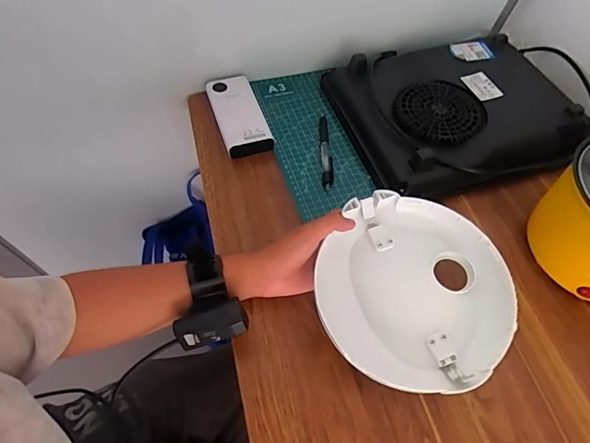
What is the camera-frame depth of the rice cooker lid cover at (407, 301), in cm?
43.6
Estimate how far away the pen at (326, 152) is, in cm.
59.2
